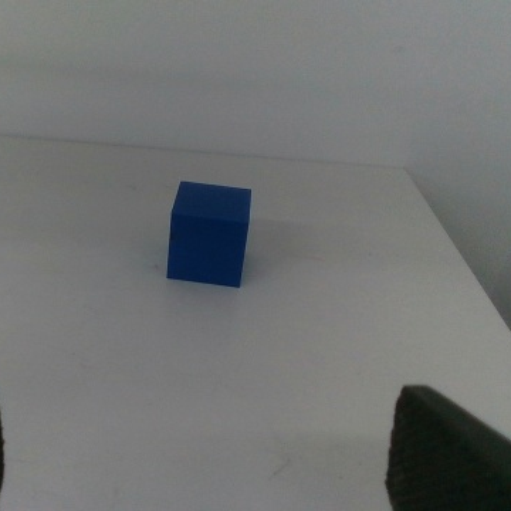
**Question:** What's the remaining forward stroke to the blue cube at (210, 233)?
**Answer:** Something like 30.0cm.

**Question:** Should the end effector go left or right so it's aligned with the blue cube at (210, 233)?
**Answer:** Pretty sure it's right.

